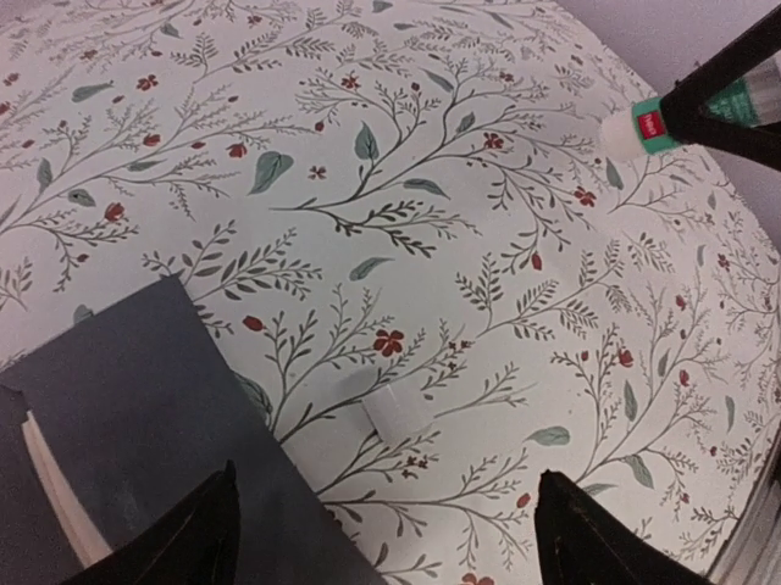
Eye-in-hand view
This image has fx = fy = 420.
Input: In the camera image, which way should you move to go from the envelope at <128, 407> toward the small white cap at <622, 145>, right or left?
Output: right
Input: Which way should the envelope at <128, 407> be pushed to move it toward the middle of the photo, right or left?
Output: right
